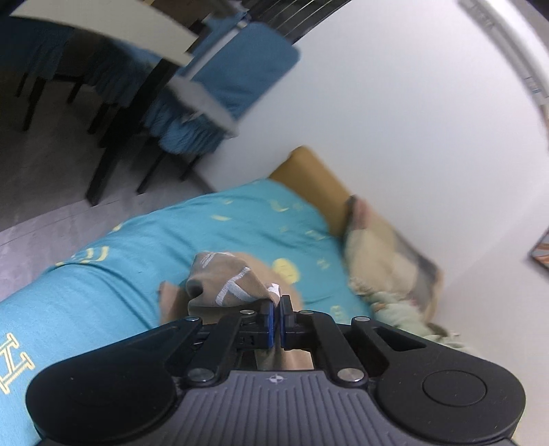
[INFO] camera-to-rumpled pale blanket at column 401, row 315 distance (inches): 28
[INFO] viewer distance to the sheet at column 137, row 274 (inches): 11
[INFO] the mustard headboard at column 316, row 175–the rumpled pale blanket at column 401, row 315 distance (inches): 27
[INFO] nearer the camera, the spot at pixel column 285, row 232 or the mustard headboard at column 316, row 175: spot at pixel column 285, row 232
[INFO] farther from lens, the spot at pixel column 149, row 118 or the spot at pixel column 392, row 105: spot at pixel column 392, row 105
[INFO] depth to the spot at pixel column 158, row 284 (inches): 11
